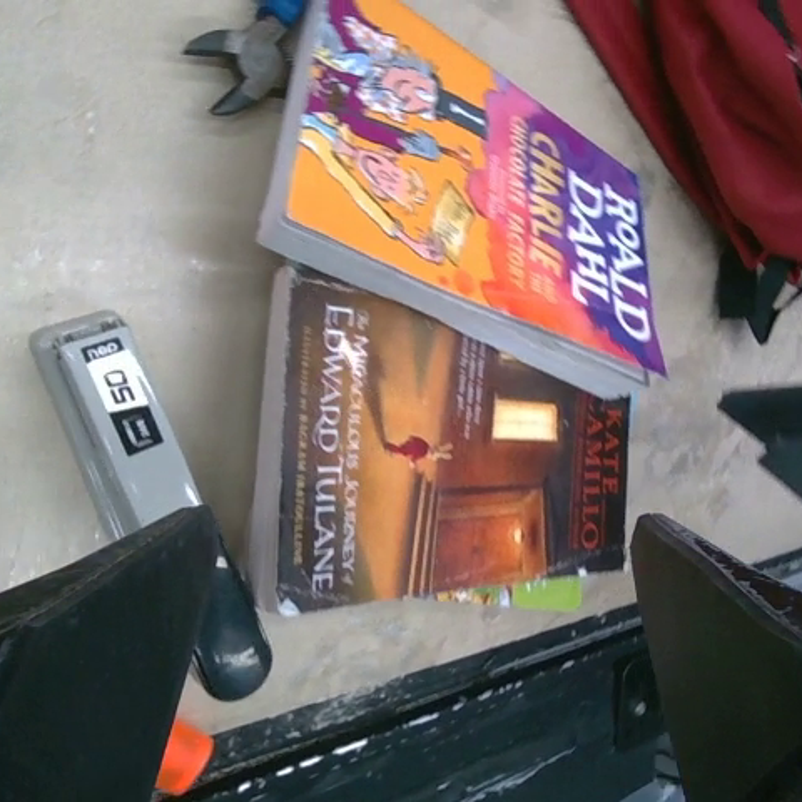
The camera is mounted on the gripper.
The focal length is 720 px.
Find the distance between the bag at 781,91 and the camera. (in centimetres) Tell me briefly. 36.4 cm from the camera.
Lateral shift needed to align the end effector with the bag at 781,91? (in centimetres) Tell me briefly. 17.1 cm to the right, more or less.
